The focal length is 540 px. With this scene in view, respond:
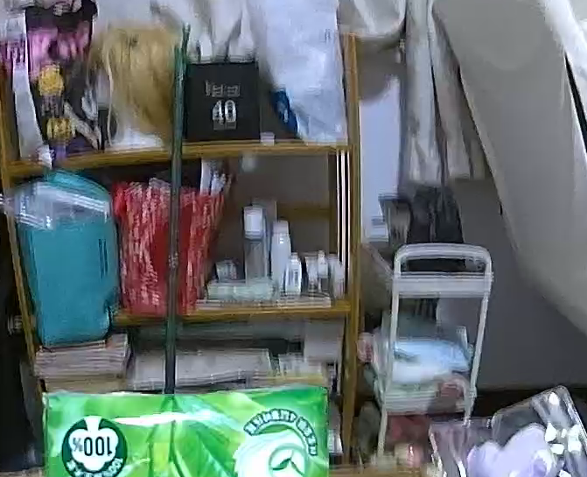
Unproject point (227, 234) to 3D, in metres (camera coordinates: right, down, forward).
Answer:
(-0.149, -0.008, 1.216)

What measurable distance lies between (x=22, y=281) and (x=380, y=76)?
0.943 metres

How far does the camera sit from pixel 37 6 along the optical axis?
0.856 meters

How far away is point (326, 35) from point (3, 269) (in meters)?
0.854

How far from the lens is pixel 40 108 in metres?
0.919

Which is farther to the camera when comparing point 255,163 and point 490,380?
point 490,380

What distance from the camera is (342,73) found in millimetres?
1028

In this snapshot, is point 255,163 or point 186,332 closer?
point 186,332

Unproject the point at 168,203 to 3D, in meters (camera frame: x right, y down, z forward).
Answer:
(-0.230, -0.068, 0.991)

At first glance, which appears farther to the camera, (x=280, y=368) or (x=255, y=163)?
(x=255, y=163)

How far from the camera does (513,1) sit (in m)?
0.771

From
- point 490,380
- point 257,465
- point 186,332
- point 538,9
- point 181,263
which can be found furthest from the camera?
point 490,380

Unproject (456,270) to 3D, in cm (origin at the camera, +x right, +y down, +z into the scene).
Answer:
(29.5, 4.8, 95.0)

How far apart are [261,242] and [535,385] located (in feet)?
3.154

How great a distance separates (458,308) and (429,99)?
487 millimetres

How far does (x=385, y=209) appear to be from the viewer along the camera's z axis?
1.121 m

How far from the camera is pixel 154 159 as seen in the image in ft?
3.279

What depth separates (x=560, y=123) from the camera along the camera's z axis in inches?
30.20

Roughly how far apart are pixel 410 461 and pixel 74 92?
1.024 meters

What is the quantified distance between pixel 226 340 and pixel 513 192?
0.689 meters

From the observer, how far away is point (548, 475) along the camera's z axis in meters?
0.176

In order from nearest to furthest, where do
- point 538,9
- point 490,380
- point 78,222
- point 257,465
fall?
point 257,465 → point 538,9 → point 78,222 → point 490,380

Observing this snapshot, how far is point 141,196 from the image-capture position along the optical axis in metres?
0.997
